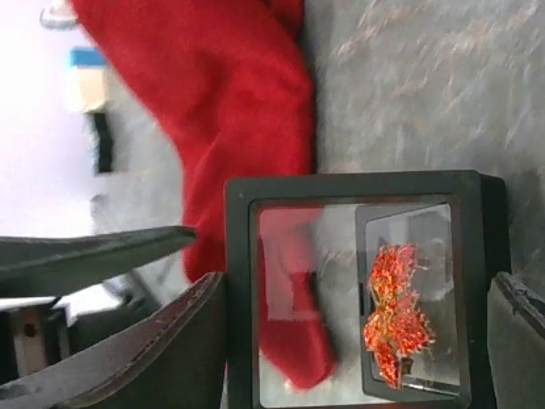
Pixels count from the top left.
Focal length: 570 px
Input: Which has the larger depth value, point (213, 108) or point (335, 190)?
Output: Point (213, 108)
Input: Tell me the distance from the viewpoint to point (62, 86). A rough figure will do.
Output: 75 centimeters
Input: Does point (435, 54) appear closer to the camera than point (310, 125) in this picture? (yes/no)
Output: Yes
